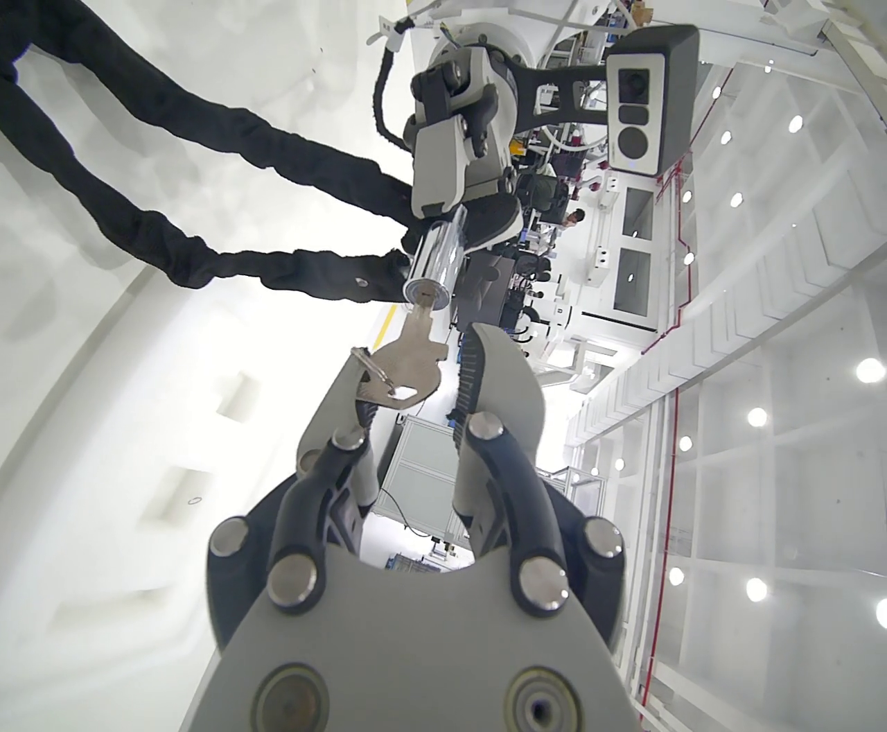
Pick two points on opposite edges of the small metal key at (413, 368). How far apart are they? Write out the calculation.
True size ~ 2.4 cm
Endpoints: (388, 343), (435, 390)
Size in pixels = sqrt((435 - 388)**2 + (390 - 343)**2) = 66 px
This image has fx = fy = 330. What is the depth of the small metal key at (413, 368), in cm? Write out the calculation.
Distance = focal length * true size / size in pixels = 330 * 2.4 / 66 = 12.0 cm
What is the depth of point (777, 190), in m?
3.176
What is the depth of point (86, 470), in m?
0.183
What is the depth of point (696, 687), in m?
2.366
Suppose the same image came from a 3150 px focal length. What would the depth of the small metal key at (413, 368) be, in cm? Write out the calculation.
Distance = focal length * true size / size in pixels = 3150 * 2.4 / 66 = 114.5 cm
